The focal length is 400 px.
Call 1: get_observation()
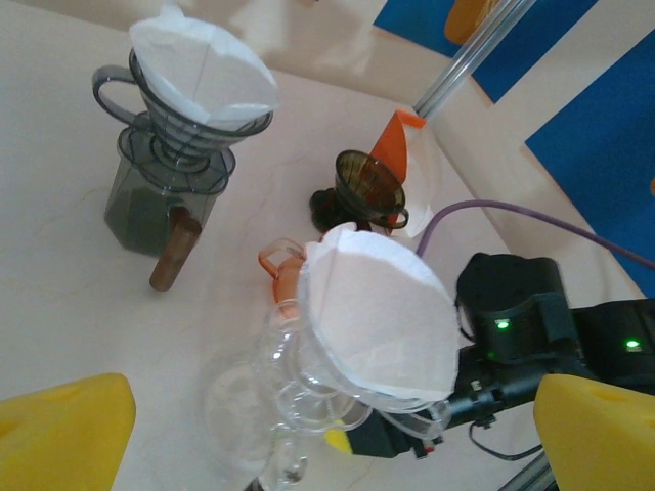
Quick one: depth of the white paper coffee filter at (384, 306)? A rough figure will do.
9 in
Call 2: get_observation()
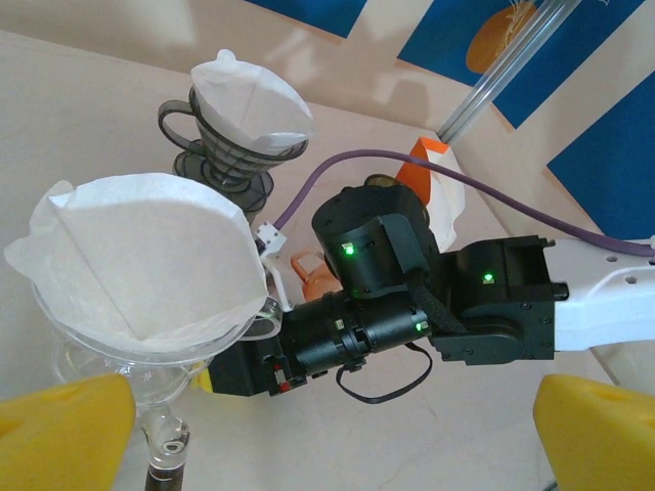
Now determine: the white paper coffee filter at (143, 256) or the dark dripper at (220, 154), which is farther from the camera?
the dark dripper
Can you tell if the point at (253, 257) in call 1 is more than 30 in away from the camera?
nope
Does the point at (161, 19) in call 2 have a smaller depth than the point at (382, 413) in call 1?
nope
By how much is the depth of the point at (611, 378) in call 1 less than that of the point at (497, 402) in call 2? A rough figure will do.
10 in
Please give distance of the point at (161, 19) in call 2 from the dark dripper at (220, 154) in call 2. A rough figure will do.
15 in
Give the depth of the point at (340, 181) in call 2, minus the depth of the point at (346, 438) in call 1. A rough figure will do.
13 in
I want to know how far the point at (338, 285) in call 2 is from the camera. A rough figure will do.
17 in
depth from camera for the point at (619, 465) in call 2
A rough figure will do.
3 in
